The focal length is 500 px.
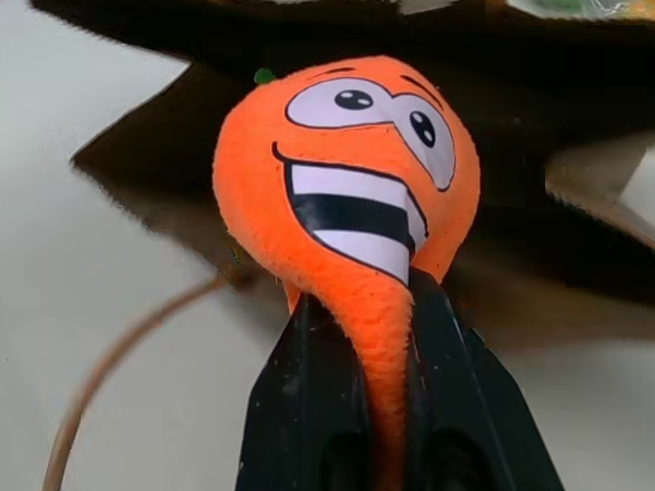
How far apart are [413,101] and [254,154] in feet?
0.12

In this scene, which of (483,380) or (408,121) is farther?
(408,121)

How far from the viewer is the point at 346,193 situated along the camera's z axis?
8.3 centimetres

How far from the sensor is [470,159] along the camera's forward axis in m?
0.12

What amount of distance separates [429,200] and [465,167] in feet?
0.07

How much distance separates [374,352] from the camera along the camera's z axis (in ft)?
0.22

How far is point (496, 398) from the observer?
6.3 cm

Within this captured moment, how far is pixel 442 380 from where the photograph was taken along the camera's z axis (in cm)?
6.3

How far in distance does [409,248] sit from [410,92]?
4.2 cm

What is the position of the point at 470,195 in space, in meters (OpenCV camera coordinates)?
(0.033, -0.012, 0.116)

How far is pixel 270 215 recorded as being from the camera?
0.09 metres

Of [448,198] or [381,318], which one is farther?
[448,198]

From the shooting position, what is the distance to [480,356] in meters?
0.07

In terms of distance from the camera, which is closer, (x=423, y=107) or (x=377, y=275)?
(x=377, y=275)

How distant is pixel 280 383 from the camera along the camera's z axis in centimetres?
6.3

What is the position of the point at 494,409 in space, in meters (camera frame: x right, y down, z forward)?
(0.020, 0.020, 0.061)

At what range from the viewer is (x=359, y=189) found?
0.275 feet

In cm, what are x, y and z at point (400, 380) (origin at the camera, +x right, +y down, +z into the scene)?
(1.0, 1.8, 6.8)

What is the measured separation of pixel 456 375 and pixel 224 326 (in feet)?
0.59
